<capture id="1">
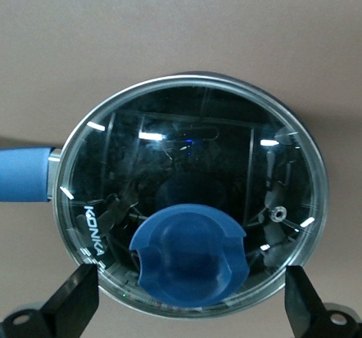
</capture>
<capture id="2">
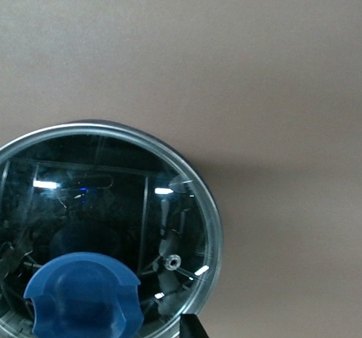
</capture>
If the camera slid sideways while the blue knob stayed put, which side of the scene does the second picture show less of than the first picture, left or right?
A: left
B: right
A: left
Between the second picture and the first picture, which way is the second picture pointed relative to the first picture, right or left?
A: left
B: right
B: right
